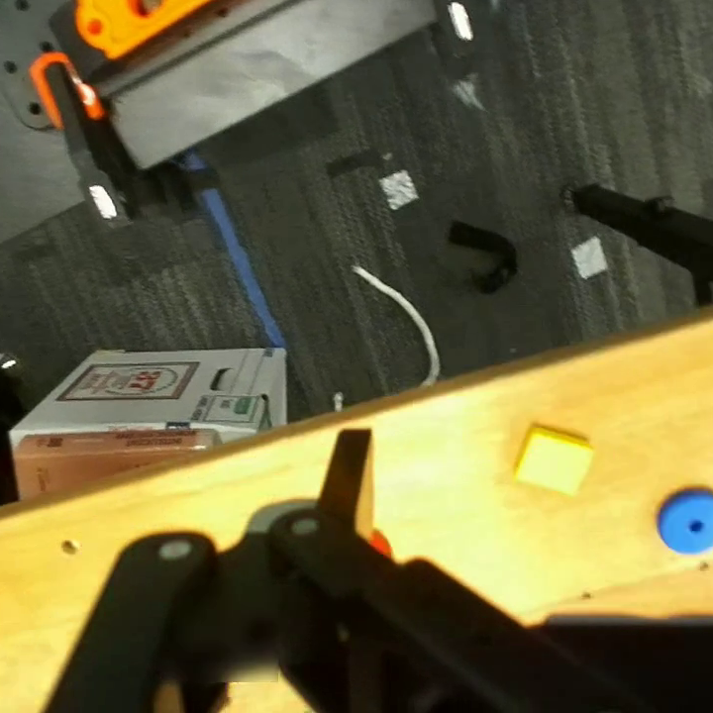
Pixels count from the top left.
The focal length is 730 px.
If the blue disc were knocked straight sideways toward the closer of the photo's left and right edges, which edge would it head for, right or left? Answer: right
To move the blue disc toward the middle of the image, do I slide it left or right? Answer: left
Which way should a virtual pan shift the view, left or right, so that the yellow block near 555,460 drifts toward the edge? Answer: left
